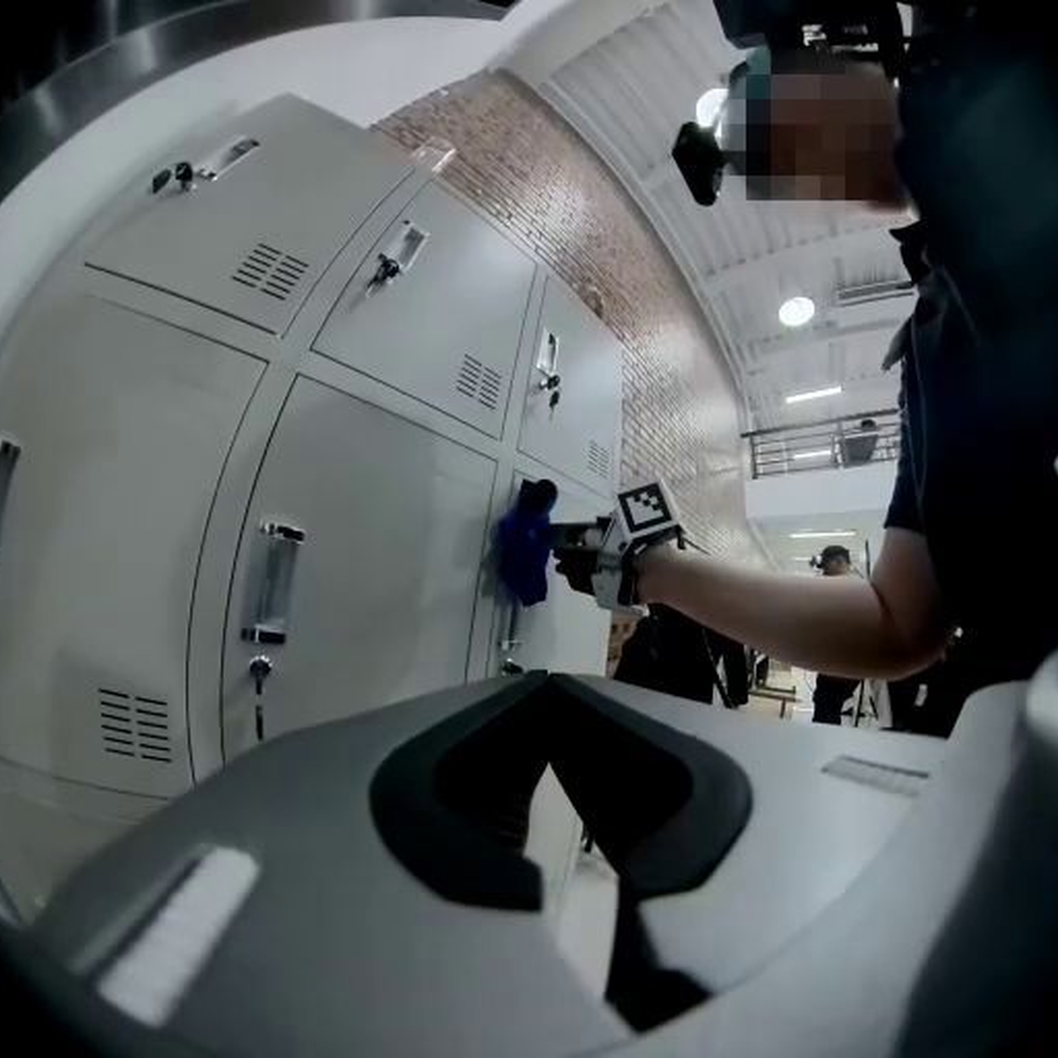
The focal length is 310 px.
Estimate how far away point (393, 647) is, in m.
0.298
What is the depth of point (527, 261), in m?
0.507
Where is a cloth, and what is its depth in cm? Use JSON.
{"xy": [523, 540], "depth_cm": 40.8}
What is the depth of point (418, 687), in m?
0.312
